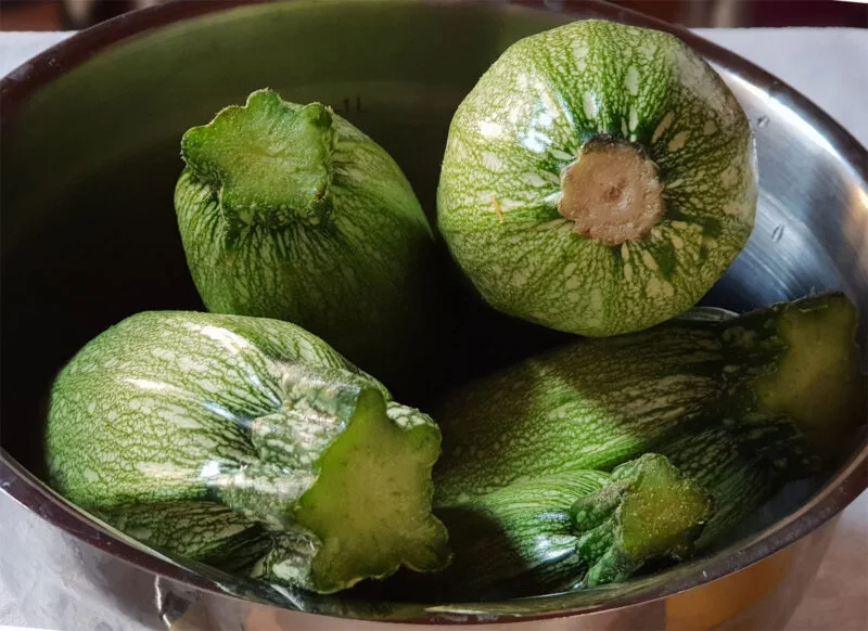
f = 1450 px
> Taking depth into account, what's the distance between the green vegetable at pixel [652, 394] and the zucchini stem at pixel [611, 193] (inches)? Number only.
2.3
> the depth at the raw zucchini at pixel [245, 449] (inches)? Number only.
10.9
> What distance is the round zucchini at pixel [598, 180] from the camera at (inches)? Number only.
11.0
> Looking at this photo, what's the depth of the green vegetable at pixel [652, 394] (inches)? Number only.
12.6
> Could you estimate how far the zucchini stem at pixel [611, 193] is from the camera (inches)? Number only.
11.0
> How much distance separates the camera from the spot at [438, 102] (inches)? Number only.
15.1
